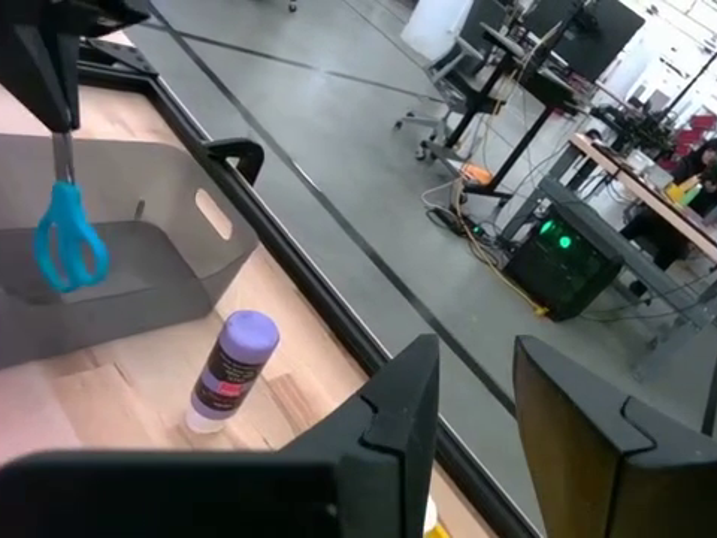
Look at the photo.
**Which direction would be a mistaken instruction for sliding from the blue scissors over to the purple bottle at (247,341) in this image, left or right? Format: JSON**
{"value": "left"}

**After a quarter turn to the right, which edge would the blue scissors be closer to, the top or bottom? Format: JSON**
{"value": "top"}

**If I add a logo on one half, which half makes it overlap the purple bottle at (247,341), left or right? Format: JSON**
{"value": "left"}

